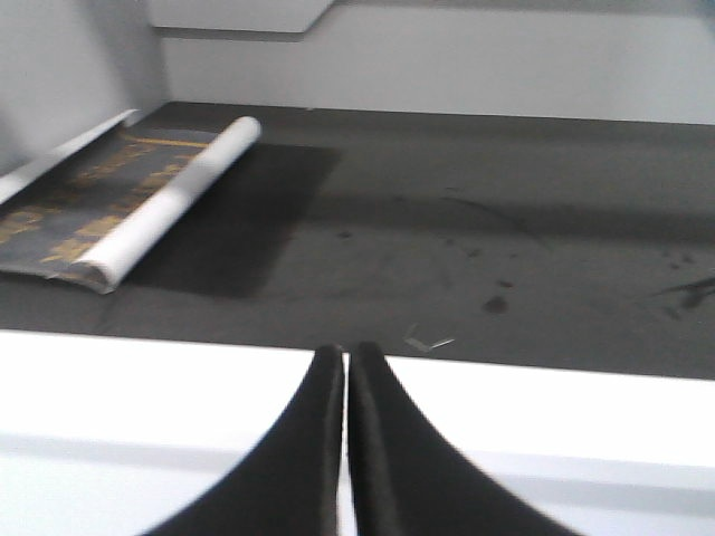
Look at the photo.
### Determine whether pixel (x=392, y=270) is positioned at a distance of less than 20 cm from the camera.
no

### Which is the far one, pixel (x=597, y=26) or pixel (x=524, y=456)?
pixel (x=597, y=26)

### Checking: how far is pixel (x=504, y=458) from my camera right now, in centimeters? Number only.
30.0

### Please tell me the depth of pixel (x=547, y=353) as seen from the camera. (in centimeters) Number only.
38.6

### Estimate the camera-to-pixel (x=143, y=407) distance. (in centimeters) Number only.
31.0

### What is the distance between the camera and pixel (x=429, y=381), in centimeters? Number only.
33.0

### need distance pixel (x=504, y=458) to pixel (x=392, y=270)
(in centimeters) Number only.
21.0

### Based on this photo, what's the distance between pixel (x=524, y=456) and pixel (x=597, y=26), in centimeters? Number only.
84.9

